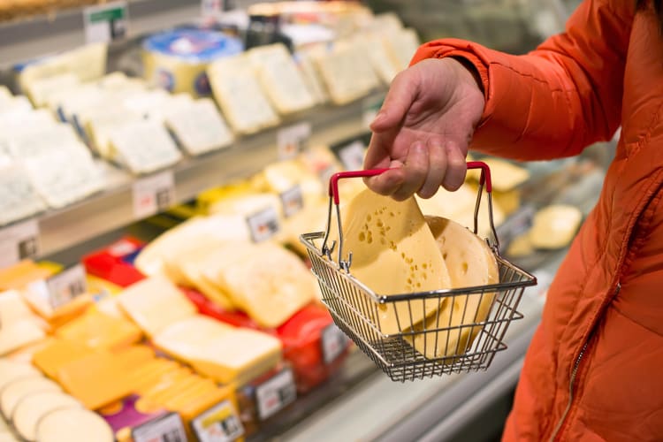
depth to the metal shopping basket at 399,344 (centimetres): 93
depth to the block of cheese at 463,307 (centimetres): 92
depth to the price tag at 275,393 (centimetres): 150
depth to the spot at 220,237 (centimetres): 174
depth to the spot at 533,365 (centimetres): 116
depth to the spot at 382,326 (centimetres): 92
